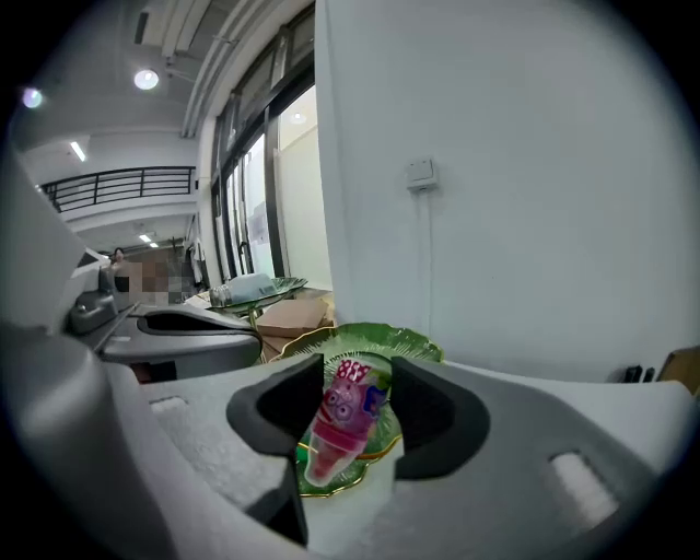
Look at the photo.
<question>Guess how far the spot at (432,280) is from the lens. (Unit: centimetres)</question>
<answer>Close to 45.5 cm.</answer>
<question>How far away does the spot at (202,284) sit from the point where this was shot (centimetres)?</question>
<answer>Roughly 252.8 cm from the viewpoint.</answer>
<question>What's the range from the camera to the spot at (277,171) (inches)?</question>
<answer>Close to 50.1 in.</answer>
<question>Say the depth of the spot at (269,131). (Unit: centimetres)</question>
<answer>About 115.2 cm.</answer>
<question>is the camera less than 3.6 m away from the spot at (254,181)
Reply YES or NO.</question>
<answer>YES.</answer>
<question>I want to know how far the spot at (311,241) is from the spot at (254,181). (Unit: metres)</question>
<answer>Looks like 1.154 m.</answer>
